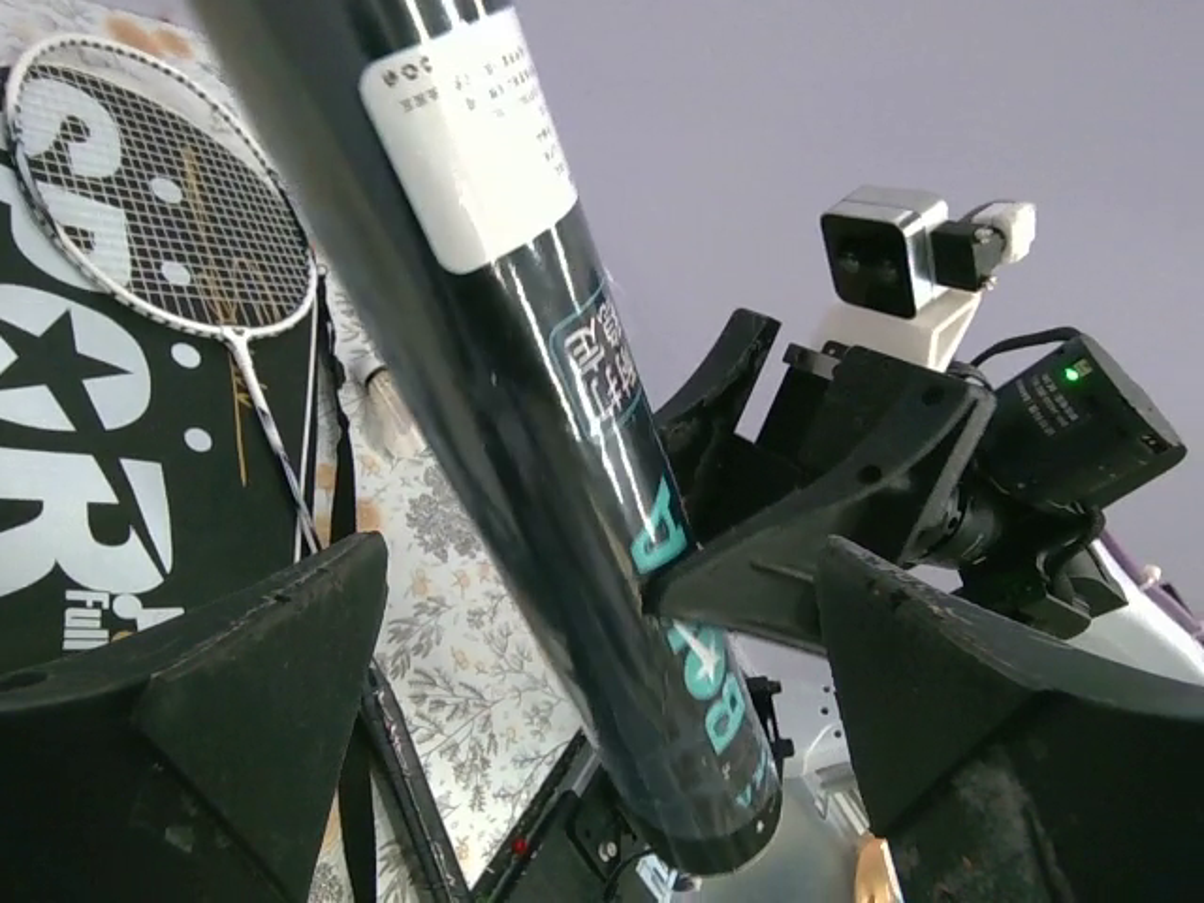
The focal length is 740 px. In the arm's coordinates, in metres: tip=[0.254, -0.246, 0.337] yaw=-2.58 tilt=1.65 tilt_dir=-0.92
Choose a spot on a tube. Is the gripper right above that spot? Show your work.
Tube: at (403, 117)
Where the gripper would land: (10, 888)
Offset right in the picture ~ -0.075 m (measured parallel to the ground, though from here the point appears right of the landing spot)
Offset up in the picture ~ 0.060 m
Picture right, in the arm's axes = (cos(yaw), sin(yaw)) = (cos(-2.58), sin(-2.58)) = (-0.846, -0.533)
Picture up, in the arm's axes = (-sin(yaw), cos(yaw)) = (0.533, -0.846)
Move = offset right * picture right + offset up * picture up = -0.075 * (-0.846, -0.533) + 0.060 * (0.533, -0.846) = (0.095, -0.011) m
Target = tip + move = (0.254, -0.246) + (0.095, -0.011) = (0.349, -0.257) m
Distance to move = sqrt(0.095**2 + (-0.011)**2) = 0.096 m
Lined up (within 0.02 m)? 0.096 >= 0.02, so no
